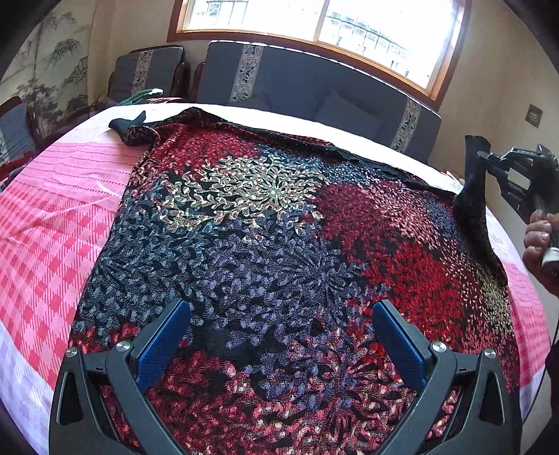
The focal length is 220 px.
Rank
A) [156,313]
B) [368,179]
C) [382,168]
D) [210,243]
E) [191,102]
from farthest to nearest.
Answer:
[191,102] > [382,168] > [368,179] > [210,243] > [156,313]

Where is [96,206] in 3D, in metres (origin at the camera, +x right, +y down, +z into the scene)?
(-0.185, -0.031, 0.156)

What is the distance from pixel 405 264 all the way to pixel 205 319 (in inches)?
7.55

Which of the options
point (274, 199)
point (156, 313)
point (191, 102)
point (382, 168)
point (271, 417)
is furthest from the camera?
point (191, 102)

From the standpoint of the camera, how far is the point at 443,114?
1.068 meters

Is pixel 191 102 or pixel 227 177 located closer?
pixel 227 177

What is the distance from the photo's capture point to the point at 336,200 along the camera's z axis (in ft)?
0.805

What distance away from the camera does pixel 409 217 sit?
0.267m

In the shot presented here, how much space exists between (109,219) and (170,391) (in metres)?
0.155

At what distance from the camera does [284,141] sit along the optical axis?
0.311 m

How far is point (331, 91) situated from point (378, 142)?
0.417 metres

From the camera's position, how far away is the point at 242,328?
4.80 inches

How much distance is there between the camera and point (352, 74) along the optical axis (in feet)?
2.974

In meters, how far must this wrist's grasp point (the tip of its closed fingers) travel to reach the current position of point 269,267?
0.032

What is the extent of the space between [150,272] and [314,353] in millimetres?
121

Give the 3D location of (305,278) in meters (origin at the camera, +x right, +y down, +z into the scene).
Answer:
(0.019, 0.030, 0.157)

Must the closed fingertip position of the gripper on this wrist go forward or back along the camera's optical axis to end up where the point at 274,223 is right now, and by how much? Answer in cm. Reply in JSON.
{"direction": "forward", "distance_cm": 6.0}

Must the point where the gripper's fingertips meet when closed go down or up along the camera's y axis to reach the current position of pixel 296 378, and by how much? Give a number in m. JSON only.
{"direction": "down", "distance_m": 0.047}

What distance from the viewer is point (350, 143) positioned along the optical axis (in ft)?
1.383

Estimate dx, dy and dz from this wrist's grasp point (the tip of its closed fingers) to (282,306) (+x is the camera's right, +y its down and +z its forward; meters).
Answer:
(0.002, 0.011, 0.008)

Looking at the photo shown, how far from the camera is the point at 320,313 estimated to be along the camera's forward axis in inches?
5.50

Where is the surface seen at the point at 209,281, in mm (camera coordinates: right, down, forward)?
(-48, 30, 138)

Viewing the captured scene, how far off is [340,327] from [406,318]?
0.215 feet

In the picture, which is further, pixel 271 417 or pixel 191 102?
pixel 191 102

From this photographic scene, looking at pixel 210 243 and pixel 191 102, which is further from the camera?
pixel 191 102

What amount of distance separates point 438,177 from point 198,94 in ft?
4.159

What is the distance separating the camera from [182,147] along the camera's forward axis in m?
0.246
